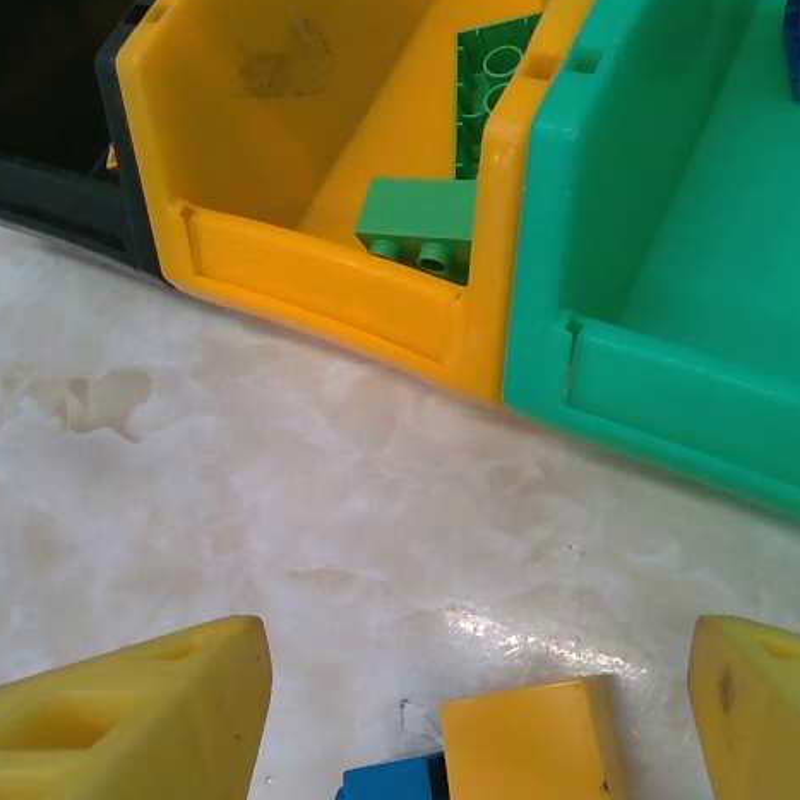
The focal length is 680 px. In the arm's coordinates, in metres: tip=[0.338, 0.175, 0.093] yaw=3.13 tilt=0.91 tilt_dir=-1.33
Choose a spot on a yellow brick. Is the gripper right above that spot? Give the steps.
Yellow brick: at (528, 740)
Spot straight below the gripper: (575, 668)
Error right in the image ≈ -0.006 m
Error up in the image ≈ -0.014 m
Image right, in the arm's axes = (cos(yaw), sin(yaw)) = (cos(3.13), sin(3.13)) = (-1.000, 0.012)
Image up, in the arm's axes = (-sin(yaw), cos(yaw)) = (-0.012, -1.000)
Move = error right × image right + error up × image up = -0.006 × (-1.000, 0.012) + (-0.014) × (-0.012, -1.000) = (0.006, 0.014) m
New position = tip + move = (0.338, 0.175) + (0.006, 0.014) = (0.344, 0.189) m
Distance to move = √(0.006² + 0.014²) = 0.015 m
Lined up (within 0.02 m)? 0.015 < 0.02, so yes
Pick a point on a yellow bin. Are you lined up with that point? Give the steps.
Yellow bin: at (254, 252)
Spot straight below the gripper: (575, 668)
Error right in the image ≈ -0.076 m
Error up in the image ≈ 0.108 m
Image right, in the arm's axes = (cos(yaw), sin(yaw)) = (cos(3.13), sin(3.13)) = (-1.000, 0.012)
Image up, in the arm's axes = (-sin(yaw), cos(yaw)) = (-0.012, -1.000)
Move = error right × image right + error up × image up = -0.076 × (-1.000, 0.012) + 0.108 × (-0.012, -1.000) = (0.075, -0.109) m
New position = tip + move = (0.338, 0.175) + (0.075, -0.109) = (0.413, 0.066) m
Distance to move = √(0.075² + (-0.109)²) = 0.132 m
Lined up (within 0.02 m)? 0.132 ≥ 0.02, so no
